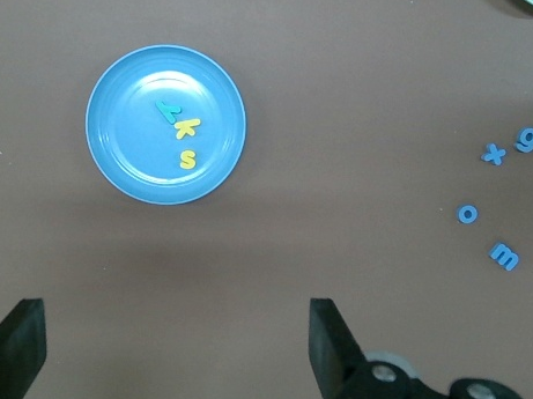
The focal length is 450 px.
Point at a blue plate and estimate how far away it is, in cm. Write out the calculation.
Position in the image: (165, 125)
Edges: (86, 124), (245, 124)
Apparent span = 245 - 86 = 159 px
Physical span ~ 19.6 cm
Depth = focal length * physical span / apparent span = 450 * 19.6 / 159 = 55.5 cm
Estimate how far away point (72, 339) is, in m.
0.60
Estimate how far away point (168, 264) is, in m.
0.59
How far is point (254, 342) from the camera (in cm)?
61.0
